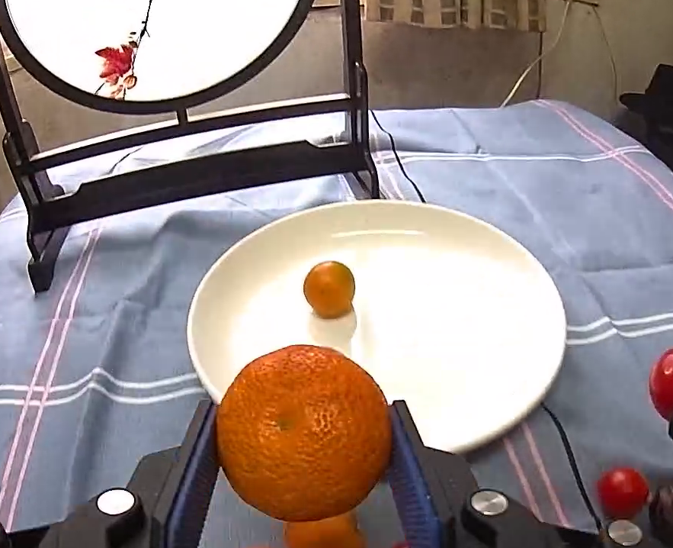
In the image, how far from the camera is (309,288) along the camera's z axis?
12.86 inches

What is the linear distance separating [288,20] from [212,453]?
0.400 metres

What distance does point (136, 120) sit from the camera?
105.4cm

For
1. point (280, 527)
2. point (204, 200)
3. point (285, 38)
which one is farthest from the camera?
point (204, 200)

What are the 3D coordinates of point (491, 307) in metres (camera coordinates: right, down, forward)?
(0.115, 0.024, 0.335)

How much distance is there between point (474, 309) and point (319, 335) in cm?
11.5

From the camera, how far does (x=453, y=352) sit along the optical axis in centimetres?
30.5

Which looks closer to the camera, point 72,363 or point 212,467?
point 212,467

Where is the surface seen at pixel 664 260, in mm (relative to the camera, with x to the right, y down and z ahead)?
(330, -18, 387)

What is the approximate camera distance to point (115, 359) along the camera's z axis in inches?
11.95

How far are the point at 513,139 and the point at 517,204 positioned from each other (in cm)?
19.1

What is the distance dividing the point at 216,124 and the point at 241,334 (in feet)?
0.708

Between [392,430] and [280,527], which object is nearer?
[392,430]

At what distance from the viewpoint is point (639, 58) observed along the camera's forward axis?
43.46 inches

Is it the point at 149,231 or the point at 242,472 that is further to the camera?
the point at 149,231

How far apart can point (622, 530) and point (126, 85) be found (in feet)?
1.478

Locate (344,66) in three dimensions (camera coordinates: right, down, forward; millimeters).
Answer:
(11, -202, 426)

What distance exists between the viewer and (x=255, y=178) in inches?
18.22

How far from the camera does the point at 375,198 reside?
0.445 m

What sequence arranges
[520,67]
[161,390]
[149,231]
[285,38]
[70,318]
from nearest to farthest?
[161,390], [70,318], [285,38], [149,231], [520,67]

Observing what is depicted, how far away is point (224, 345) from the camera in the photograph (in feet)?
0.996

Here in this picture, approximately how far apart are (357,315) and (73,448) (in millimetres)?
215

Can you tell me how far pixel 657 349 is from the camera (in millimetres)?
301
